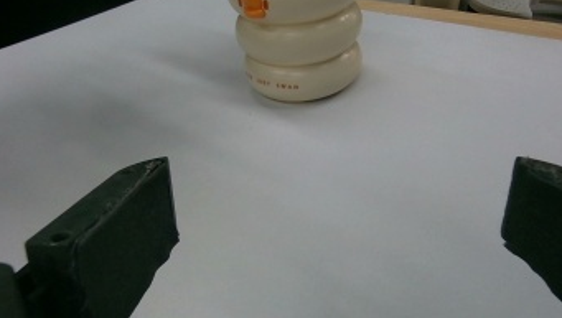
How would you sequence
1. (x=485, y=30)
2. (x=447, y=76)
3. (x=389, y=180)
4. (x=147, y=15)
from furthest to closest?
(x=147, y=15)
(x=485, y=30)
(x=447, y=76)
(x=389, y=180)

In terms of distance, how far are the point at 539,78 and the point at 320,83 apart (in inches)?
7.08

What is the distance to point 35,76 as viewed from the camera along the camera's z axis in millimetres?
406

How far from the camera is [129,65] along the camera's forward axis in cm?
39.9

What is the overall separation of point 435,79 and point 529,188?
24.2 centimetres

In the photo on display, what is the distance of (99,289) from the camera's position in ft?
0.213

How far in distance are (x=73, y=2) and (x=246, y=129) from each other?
0.945 metres

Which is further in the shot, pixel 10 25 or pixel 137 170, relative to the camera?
pixel 10 25

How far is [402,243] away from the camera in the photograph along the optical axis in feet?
0.597

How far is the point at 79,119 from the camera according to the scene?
0.322 metres

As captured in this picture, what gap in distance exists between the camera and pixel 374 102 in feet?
0.919

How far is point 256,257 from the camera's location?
190 mm

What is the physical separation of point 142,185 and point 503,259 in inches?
6.64

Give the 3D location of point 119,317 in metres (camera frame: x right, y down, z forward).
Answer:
(-0.030, 0.030, 0.071)

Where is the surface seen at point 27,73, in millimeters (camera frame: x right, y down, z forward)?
(-281, -96, 414)

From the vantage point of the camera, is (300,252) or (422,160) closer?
(300,252)

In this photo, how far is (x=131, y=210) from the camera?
0.241 ft

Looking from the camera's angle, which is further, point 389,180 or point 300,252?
point 389,180

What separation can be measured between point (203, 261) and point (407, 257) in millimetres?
105

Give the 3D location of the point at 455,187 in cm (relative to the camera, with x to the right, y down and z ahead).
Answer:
(10.3, 1.7, 20.4)

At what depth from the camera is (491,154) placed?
0.219 meters

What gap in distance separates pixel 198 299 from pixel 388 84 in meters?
0.222

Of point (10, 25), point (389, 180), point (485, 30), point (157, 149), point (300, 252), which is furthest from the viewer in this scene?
point (10, 25)
